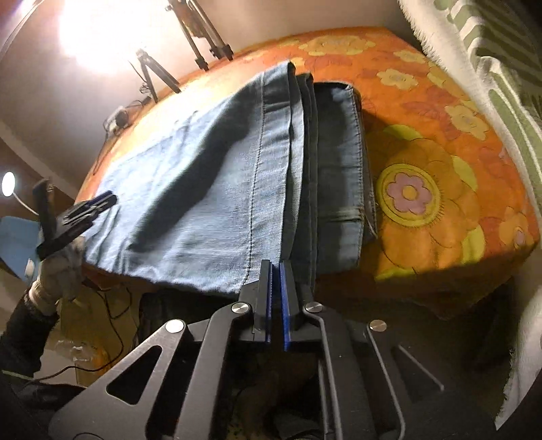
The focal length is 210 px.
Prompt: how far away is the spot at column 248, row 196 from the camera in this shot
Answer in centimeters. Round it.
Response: Somewhere near 17 centimeters.

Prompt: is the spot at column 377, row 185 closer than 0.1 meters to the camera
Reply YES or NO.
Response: NO

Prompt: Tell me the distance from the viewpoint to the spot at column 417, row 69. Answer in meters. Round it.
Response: I'd estimate 0.22 meters.

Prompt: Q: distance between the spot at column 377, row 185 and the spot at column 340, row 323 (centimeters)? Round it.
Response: Around 14 centimeters, point to point.

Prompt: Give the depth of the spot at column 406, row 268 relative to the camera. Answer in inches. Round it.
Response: The depth is 5 inches.

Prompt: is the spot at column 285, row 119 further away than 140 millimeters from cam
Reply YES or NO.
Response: YES

